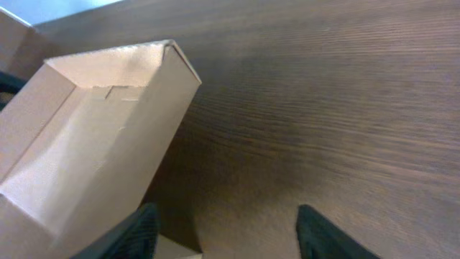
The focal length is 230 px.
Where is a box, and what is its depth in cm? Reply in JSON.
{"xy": [91, 118], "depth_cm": 21.8}
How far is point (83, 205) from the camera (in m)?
0.111
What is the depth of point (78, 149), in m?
0.201
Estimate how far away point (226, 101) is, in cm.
25.1
